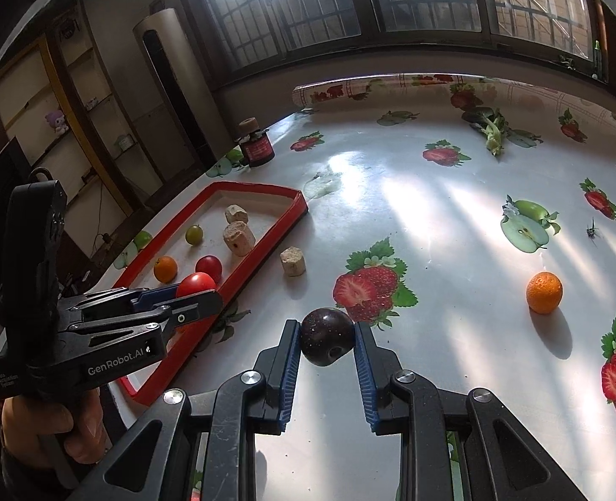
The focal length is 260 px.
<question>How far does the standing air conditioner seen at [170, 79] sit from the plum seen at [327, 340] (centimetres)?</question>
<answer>208.9cm</answer>
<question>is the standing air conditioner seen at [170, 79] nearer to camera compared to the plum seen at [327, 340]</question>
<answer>no</answer>
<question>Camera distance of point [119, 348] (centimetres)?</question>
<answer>9.0cm</answer>
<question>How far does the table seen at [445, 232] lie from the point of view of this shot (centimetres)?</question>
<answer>23.8cm</answer>
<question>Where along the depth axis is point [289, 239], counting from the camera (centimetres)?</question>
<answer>30.1cm</answer>
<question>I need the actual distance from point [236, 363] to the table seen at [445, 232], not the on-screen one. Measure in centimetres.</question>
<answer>23.8cm</answer>
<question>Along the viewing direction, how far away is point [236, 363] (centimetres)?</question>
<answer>21.1cm</answer>
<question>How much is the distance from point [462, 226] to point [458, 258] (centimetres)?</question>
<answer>4.6cm</answer>
